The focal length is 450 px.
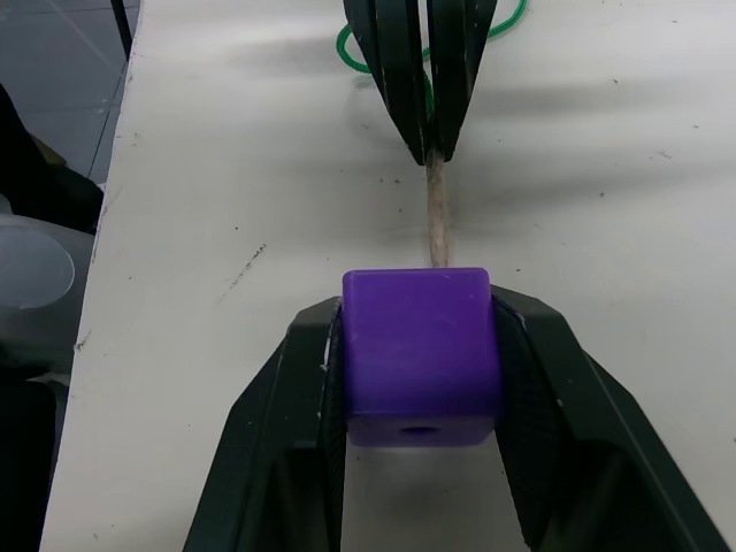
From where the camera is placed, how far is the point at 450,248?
119 millimetres

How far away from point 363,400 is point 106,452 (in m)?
0.06

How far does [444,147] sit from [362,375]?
0.203ft

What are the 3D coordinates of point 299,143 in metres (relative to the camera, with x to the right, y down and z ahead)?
(-0.021, -0.041, 0.143)

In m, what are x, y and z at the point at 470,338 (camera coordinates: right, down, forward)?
(0.018, 0.012, 0.079)

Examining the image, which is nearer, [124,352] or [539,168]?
[124,352]

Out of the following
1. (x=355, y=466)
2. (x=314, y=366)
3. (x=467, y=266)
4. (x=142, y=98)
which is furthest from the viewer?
(x=142, y=98)

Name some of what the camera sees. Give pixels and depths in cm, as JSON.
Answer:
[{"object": "purple block", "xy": [422, 351], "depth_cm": 7.8}]

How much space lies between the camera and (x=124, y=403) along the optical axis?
4.07 inches

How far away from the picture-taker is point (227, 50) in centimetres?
16.9

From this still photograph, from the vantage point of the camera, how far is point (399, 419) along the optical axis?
0.07m

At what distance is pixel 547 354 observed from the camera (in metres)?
0.07

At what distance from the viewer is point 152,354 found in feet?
0.36

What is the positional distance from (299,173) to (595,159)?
0.290ft

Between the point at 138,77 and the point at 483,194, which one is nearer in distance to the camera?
the point at 483,194

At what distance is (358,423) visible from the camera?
0.08 m

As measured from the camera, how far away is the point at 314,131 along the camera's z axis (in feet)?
0.48

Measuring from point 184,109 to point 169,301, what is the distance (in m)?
0.07
